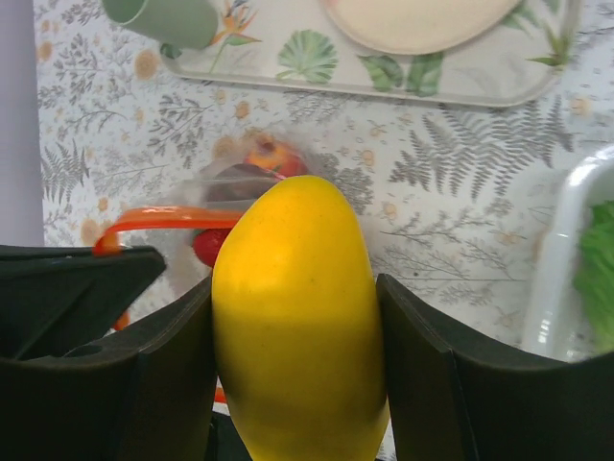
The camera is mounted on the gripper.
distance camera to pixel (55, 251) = 7.5 in.
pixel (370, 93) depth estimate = 14.3 in.
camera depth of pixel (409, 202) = 14.7 in.
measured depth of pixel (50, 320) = 7.0 in.
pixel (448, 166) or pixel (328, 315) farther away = Pixel (448, 166).
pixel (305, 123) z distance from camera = 16.3 in.
